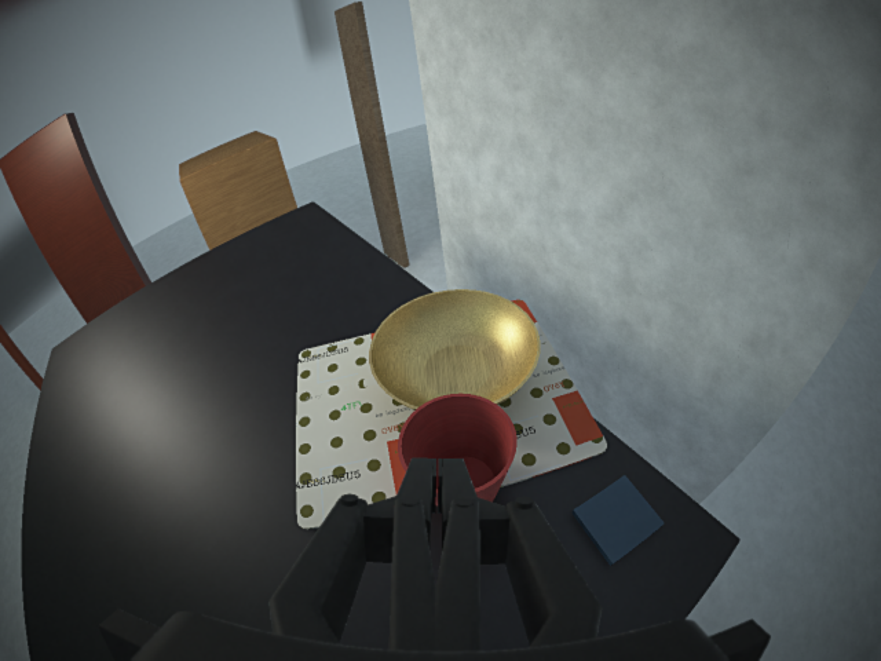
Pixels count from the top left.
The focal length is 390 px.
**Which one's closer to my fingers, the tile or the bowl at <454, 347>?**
Closer one's the tile.

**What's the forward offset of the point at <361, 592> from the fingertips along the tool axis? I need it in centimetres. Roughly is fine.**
14 centimeters along the approach axis.

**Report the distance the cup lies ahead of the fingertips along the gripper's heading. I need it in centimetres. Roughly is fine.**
Close to 21 centimeters.

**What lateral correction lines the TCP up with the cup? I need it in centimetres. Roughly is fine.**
About 2 centimeters to the right, I think.

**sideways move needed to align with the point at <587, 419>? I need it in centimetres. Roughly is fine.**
Roughly 15 centimeters to the right.

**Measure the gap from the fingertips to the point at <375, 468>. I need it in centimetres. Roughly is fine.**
The fingertips are 25 centimeters from the point at <375, 468>.

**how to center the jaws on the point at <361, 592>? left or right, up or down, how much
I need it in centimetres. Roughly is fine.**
Slide 7 centimeters to the left and 17 centimeters down.

